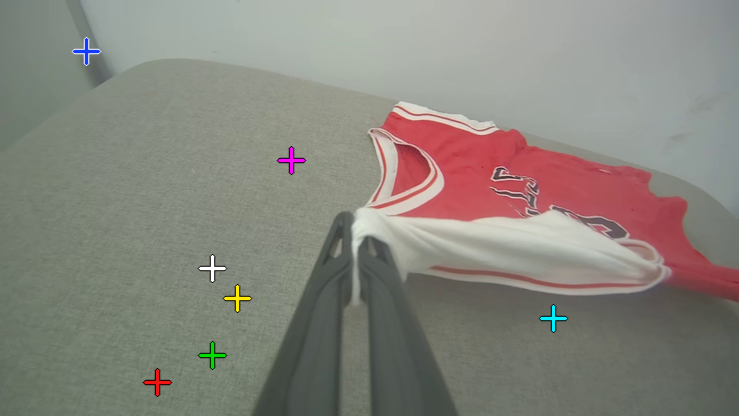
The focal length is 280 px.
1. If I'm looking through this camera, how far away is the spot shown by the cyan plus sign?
243 millimetres
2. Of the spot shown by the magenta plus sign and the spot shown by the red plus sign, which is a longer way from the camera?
the spot shown by the magenta plus sign
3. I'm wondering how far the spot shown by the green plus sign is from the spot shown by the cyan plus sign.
272 millimetres
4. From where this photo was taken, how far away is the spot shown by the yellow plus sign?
202 millimetres
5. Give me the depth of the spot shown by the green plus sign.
179 millimetres
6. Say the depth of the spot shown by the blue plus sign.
591 millimetres
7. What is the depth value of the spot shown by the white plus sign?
212 millimetres
